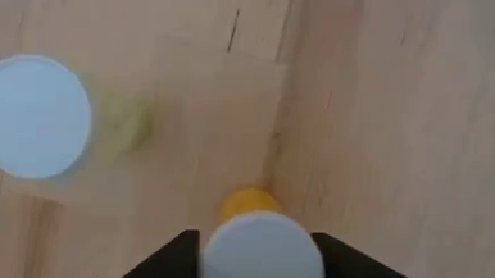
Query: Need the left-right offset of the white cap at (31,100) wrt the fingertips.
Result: Left 50 mm
